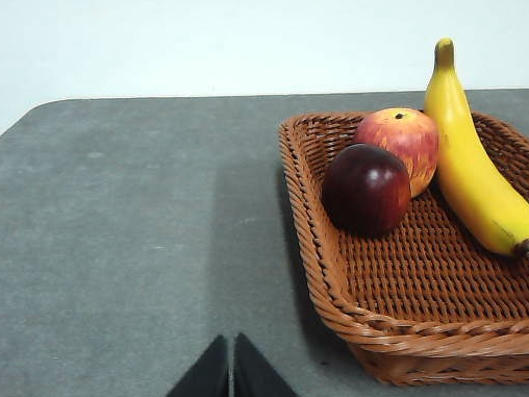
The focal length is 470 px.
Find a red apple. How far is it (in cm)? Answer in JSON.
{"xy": [403, 130], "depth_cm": 36.1}
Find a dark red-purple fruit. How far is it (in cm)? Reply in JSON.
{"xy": [366, 192], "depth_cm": 32.4}
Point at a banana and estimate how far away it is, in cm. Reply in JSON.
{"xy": [493, 211], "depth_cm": 31.5}
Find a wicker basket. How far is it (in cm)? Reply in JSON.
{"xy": [428, 307], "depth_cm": 29.0}
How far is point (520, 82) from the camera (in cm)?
69.2
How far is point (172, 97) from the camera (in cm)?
70.6
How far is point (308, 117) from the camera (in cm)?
43.0
